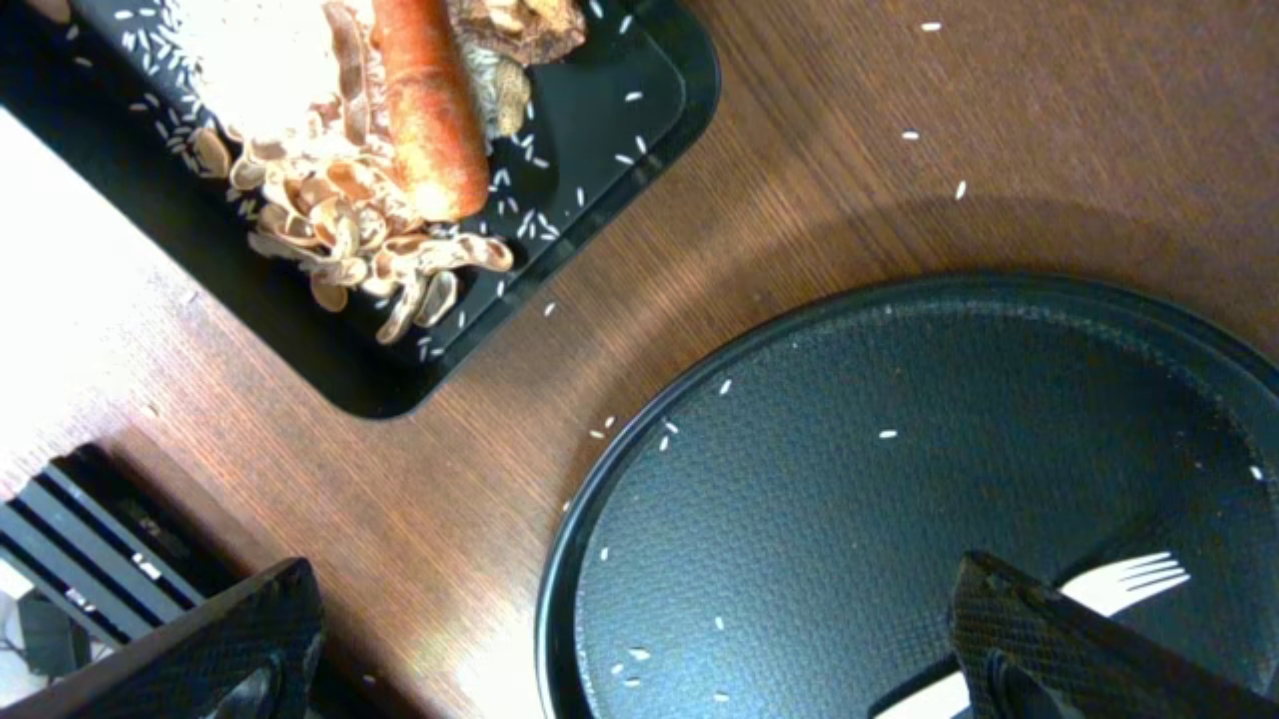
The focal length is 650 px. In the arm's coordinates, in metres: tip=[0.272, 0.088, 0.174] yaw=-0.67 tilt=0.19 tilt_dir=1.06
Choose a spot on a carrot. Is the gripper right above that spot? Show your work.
Carrot: at (436, 136)
Going straight down, the gripper lands at: (654, 326)
Error right in the picture ~ -0.073 m
Error up in the picture ~ 0.073 m
Picture right, in the arm's axes = (cos(yaw), sin(yaw)) = (cos(-0.67), sin(-0.67)) = (0.784, -0.621)
Picture up, in the arm's axes = (-sin(yaw), cos(yaw)) = (0.621, 0.784)
Move = error right * picture right + error up * picture up = -0.073 * (0.784, -0.621) + 0.073 * (0.621, 0.784) = (-0.012, 0.103) m
Target = tip + move = (0.272, 0.088) + (-0.012, 0.103) = (0.260, 0.191) m
Length of the move = sqrt((-0.012)**2 + 0.103**2) = 0.104 m
Lined up (within 0.02 m)? 0.104 >= 0.02, so no
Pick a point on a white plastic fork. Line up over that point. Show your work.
White plastic fork: at (1116, 586)
Going straight down, the gripper lands at: (654, 326)
Error right in the picture ~ 0.212 m
Error up in the picture ~ -0.116 m
Picture right, in the arm's axes = (cos(yaw), sin(yaw)) = (cos(-0.67), sin(-0.67)) = (0.784, -0.621)
Picture up, in the arm's axes = (-sin(yaw), cos(yaw)) = (0.621, 0.784)
Move = error right * picture right + error up * picture up = 0.212 * (0.784, -0.621) + (-0.116) * (0.621, 0.784) = (0.094, -0.223) m
Target = tip + move = (0.272, 0.088) + (0.094, -0.223) = (0.366, -0.135) m
Length of the move = sqrt(0.094**2 + (-0.223)**2) = 0.242 m
Lined up before moving (within 0.02 m)? 0.242 >= 0.02, so no
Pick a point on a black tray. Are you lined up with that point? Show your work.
Black tray: at (72, 80)
Going straight down, the gripper lands at: (654, 326)
Error right in the picture ~ -0.230 m
Error up in the picture ~ 0.097 m
Picture right, in the arm's axes = (cos(yaw), sin(yaw)) = (cos(-0.67), sin(-0.67)) = (0.784, -0.621)
Picture up, in the arm's axes = (-sin(yaw), cos(yaw)) = (0.621, 0.784)
Move = error right * picture right + error up * picture up = -0.230 * (0.784, -0.621) + 0.097 * (0.621, 0.784) = (-0.120, 0.219) m
Target = tip + move = (0.272, 0.088) + (-0.120, 0.219) = (0.152, 0.307) m
Length of the move = sqrt((-0.120)**2 + 0.219**2) = 0.250 m
Lined up (within 0.02 m)? 0.250 >= 0.02, so no
